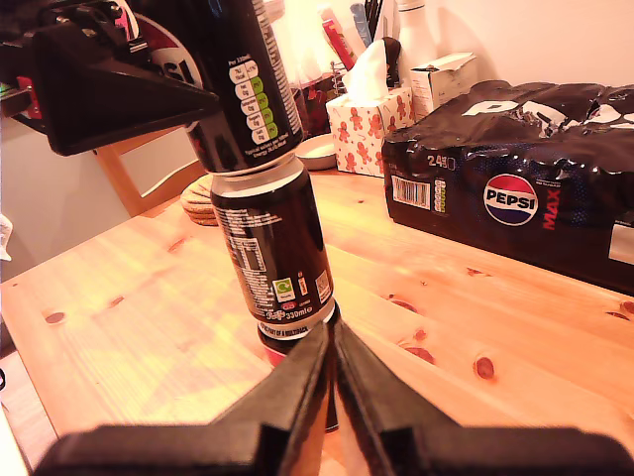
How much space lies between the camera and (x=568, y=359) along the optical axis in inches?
14.68

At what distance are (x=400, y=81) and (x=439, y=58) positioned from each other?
76 mm

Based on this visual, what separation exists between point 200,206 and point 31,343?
0.299m

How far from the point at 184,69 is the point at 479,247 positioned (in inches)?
15.83

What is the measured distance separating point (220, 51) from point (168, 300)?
42.4cm

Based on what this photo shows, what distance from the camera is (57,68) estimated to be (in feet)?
0.689

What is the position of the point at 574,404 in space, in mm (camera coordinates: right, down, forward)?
(188, 123, 338)

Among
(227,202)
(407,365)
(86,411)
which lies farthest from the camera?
(86,411)

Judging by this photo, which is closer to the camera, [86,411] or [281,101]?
[281,101]

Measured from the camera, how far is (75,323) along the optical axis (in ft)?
1.909

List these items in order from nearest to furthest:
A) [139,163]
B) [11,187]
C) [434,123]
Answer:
1. [434,123]
2. [139,163]
3. [11,187]

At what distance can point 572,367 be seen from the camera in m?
0.366

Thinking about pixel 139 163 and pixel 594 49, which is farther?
pixel 139 163

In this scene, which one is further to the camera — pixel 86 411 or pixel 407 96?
pixel 407 96

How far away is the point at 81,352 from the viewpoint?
0.526 meters

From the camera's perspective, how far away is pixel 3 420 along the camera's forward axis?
443mm

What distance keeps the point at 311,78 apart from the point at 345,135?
0.242 metres

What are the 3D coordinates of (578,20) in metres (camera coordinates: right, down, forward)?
(0.336, -0.291, 0.593)

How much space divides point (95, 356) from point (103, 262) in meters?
0.243

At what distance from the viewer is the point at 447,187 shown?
0.522 m

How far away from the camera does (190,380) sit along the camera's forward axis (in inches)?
17.63

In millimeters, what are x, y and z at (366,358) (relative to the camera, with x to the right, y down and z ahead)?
(10, 27, 104)

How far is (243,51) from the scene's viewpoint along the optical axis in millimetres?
223
